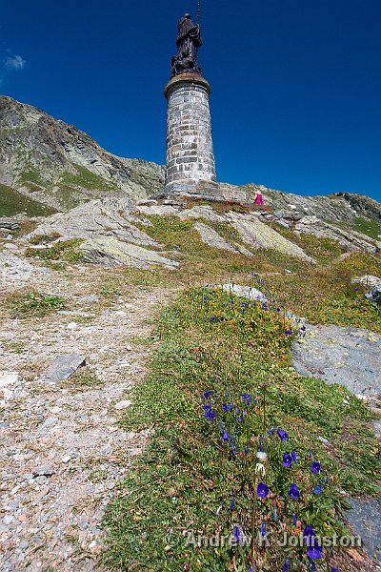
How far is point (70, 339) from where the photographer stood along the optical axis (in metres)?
5.96

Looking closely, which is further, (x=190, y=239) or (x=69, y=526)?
(x=190, y=239)

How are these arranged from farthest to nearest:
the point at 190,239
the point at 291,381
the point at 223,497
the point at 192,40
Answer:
the point at 192,40
the point at 190,239
the point at 291,381
the point at 223,497

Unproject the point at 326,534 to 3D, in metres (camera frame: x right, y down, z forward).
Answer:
(1.08, 1.97, 2.58)

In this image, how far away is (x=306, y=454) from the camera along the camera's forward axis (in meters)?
3.26

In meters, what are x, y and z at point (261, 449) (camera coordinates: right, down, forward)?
(0.69, 1.59, 3.16)

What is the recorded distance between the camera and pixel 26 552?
2316mm

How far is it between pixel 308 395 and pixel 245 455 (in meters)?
1.82

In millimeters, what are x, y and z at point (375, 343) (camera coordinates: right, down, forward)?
(3673, 1143, 6422)

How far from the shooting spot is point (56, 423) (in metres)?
3.67

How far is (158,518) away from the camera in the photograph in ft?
8.63

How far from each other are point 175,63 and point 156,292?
26.7 meters

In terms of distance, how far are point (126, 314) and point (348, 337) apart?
16.0ft

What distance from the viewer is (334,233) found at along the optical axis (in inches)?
1049

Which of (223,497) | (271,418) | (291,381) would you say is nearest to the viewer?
(223,497)

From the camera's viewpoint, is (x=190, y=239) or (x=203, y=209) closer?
(x=190, y=239)

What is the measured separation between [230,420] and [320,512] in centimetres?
116

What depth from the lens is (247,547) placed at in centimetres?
245

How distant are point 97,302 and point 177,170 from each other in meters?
20.8

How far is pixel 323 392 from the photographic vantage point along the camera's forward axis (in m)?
4.62

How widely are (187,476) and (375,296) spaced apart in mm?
8268

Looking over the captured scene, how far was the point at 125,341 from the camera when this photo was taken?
5.97 meters

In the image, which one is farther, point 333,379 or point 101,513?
point 333,379
